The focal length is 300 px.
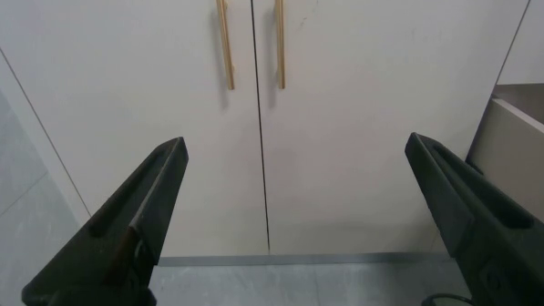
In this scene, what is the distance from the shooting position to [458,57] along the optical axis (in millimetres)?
439

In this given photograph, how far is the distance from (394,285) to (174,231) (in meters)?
0.574

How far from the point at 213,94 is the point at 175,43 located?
0.303 feet

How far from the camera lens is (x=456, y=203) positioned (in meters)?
0.089

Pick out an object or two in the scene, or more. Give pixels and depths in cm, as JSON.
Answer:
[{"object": "white double cabinet doors", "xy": [351, 127], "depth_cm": 50.9}]

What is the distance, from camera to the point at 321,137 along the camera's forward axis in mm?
522

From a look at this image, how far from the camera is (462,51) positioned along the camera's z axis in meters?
0.434

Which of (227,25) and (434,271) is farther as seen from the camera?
(434,271)

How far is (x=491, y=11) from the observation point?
403 mm

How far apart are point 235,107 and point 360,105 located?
0.206 metres

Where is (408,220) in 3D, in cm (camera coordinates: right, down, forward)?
(30.1, 15.0, 64.1)

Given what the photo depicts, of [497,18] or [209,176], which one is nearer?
[497,18]

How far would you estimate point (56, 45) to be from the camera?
17.01 inches

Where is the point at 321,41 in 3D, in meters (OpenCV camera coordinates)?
(0.071, -0.162, 0.428)

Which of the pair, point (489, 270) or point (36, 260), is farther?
point (36, 260)

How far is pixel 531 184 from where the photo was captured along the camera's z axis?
424 millimetres

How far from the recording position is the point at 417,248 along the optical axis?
691 millimetres

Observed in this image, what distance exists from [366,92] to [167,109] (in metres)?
0.328
